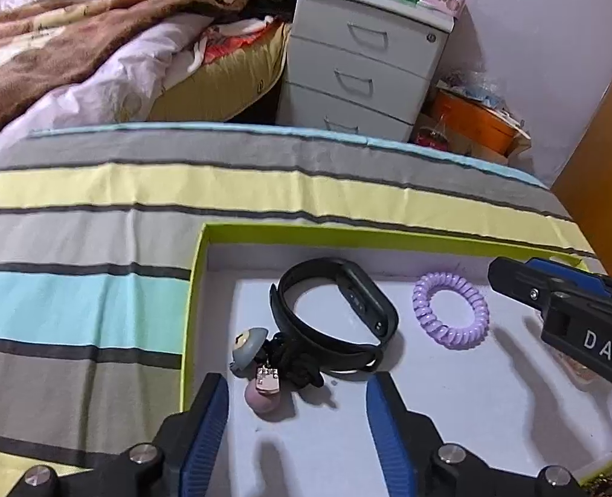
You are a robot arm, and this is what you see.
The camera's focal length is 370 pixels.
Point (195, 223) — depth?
22.2 centimetres
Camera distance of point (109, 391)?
14.2 centimetres
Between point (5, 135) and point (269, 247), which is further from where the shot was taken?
Point (5, 135)
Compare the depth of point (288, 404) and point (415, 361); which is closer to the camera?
Point (288, 404)
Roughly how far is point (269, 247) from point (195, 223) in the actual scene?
5.9 centimetres
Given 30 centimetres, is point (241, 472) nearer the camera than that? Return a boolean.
True
